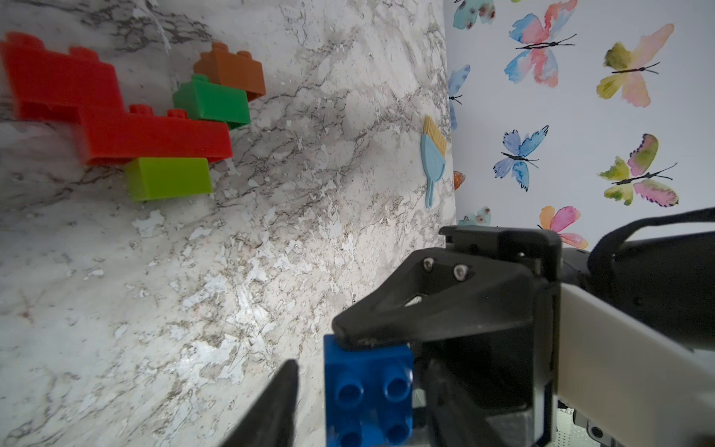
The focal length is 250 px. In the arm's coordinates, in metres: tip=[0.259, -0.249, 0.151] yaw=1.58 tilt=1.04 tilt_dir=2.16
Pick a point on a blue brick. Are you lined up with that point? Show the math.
Blue brick: pixel (368, 377)
Where the gripper would land if lowered straight down: (199, 309)
Error right in the picture ≈ -0.012 m (as if seen from straight overhead; perspective puts the point's pixel right of the landing spot)
Error up in the picture ≈ 0.006 m (as if seen from straight overhead; perspective puts the point's pixel below the landing spot)
Picture right, in the arm's axes = (cos(yaw), sin(yaw)) = (cos(1.58), sin(1.58)) = (-0.009, 1.000)
Picture up, in the arm's axes = (-sin(yaw), cos(yaw)) = (-1.000, -0.009)
Move = error right × picture right + error up × picture up = -0.012 × (-0.009, 1.000) + 0.006 × (-1.000, -0.009) = (-0.006, -0.012) m
Target = tip + move = (0.259, -0.249) + (-0.006, -0.012) = (0.253, -0.261) m
Distance to move = √((-0.006)² + (-0.012)²) = 0.013 m
Lined up (within 0.02 m)? 0.013 < 0.02, so yes
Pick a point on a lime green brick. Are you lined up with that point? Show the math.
Lime green brick: pixel (157, 177)
Where the gripper would land if lowered straight down: (199, 309)
Error right in the picture ≈ -0.034 m
Error up in the picture ≈ 0.075 m
Picture right, in the arm's axes = (cos(yaw), sin(yaw)) = (cos(1.58), sin(1.58)) = (-0.009, 1.000)
Picture up, in the arm's axes = (-sin(yaw), cos(yaw)) = (-1.000, -0.009)
Move = error right × picture right + error up × picture up = -0.034 × (-0.009, 1.000) + 0.075 × (-1.000, -0.009) = (-0.075, -0.035) m
Target = tip + move = (0.259, -0.249) + (-0.075, -0.035) = (0.184, -0.284) m
Distance to move = √((-0.075)² + (-0.035)²) = 0.083 m
Lined up (within 0.02 m)? 0.083 ≥ 0.02, so no
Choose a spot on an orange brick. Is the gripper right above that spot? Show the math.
Orange brick: pixel (232, 70)
Where the gripper would land if lowered straight down: (199, 309)
Error right in the picture ≈ 0.001 m
Error up in the picture ≈ 0.144 m
Picture right, in the arm's axes = (cos(yaw), sin(yaw)) = (cos(1.58), sin(1.58)) = (-0.009, 1.000)
Picture up, in the arm's axes = (-sin(yaw), cos(yaw)) = (-1.000, -0.009)
Move = error right × picture right + error up × picture up = 0.001 × (-0.009, 1.000) + 0.144 × (-1.000, -0.009) = (-0.144, 0.000) m
Target = tip + move = (0.259, -0.249) + (-0.144, 0.000) = (0.115, -0.249) m
Distance to move = √((-0.144)² + 0.000²) = 0.144 m
Lined up (within 0.02 m)? 0.144 ≥ 0.02, so no
